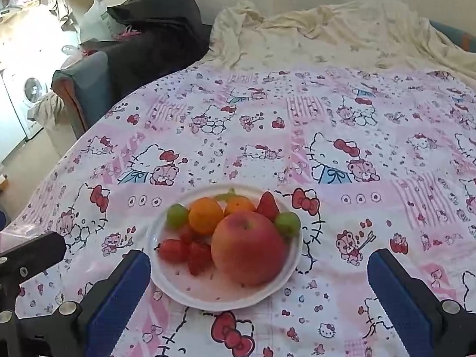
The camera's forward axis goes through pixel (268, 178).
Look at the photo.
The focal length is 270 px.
Q: Write the position of the large red-yellow apple relative to the camera as x, y, z, in inches, using the axes x right, y down, z forward.
A: (-0.4, 2.9, 10.4)
